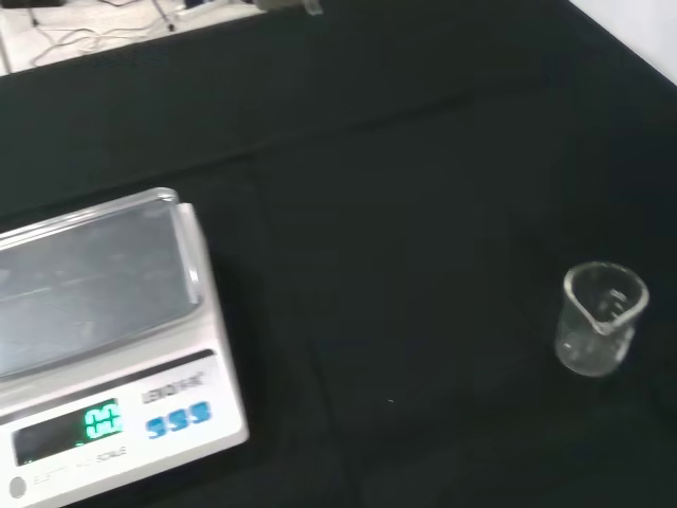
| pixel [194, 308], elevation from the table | 6.1 cm |
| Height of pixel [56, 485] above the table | 1.9 cm |
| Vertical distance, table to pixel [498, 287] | 0.0 cm |
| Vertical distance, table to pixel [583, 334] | 5.4 cm |
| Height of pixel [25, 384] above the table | 5.0 cm |
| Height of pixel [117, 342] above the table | 5.6 cm |
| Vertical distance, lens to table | 44.0 cm |
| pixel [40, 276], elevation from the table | 6.3 cm |
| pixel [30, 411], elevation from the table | 4.2 cm |
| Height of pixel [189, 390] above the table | 3.5 cm |
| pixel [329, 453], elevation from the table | 0.0 cm |
